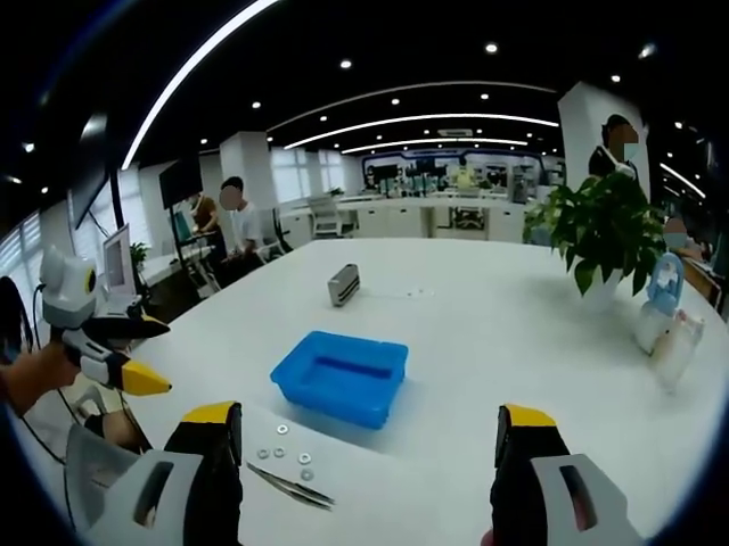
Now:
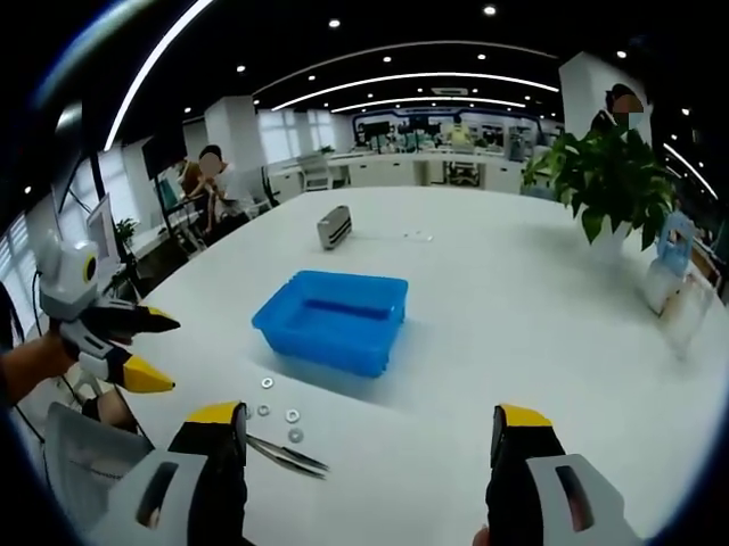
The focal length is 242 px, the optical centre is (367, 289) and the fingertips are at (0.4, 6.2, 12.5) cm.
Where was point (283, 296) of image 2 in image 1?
[297, 354]
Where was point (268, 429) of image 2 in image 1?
[283, 468]
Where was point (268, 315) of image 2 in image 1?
[284, 371]
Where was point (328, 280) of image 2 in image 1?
[338, 341]
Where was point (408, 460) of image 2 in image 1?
[403, 497]
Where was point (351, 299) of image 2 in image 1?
[357, 359]
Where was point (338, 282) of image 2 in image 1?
[347, 344]
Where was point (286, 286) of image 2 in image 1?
[300, 344]
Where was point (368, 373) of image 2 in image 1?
[370, 425]
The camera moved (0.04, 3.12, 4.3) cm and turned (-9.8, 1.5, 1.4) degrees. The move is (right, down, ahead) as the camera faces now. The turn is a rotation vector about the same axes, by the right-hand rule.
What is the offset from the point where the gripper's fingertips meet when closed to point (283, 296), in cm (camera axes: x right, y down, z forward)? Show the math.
In image 1: (297, 354)
Lens distortion: too large to triangulate
Depth by eye ~ 31.8 cm
Right of the camera ~ -11.6 cm
Down from the camera ~ 0.9 cm
From the fingertips = (right, down, depth) - fingertips = (-11.6, 0.9, 31.8) - (0.4, 6.2, 12.5) = (-12.0, -5.3, 19.3) cm
Is that point where the fingertips would close? no
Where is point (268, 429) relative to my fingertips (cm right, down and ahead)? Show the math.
In image 1: (283, 468)
Lens distortion: too large to triangulate
Depth by eye ~ 20.1 cm
Right of the camera ~ -10.1 cm
Down from the camera ~ 14.3 cm
From the fingertips = (right, down, depth) - fingertips = (-10.1, 14.3, 20.1) - (0.4, 6.2, 12.5) = (-10.5, 8.1, 7.6) cm
Is that point where the fingertips would close? no
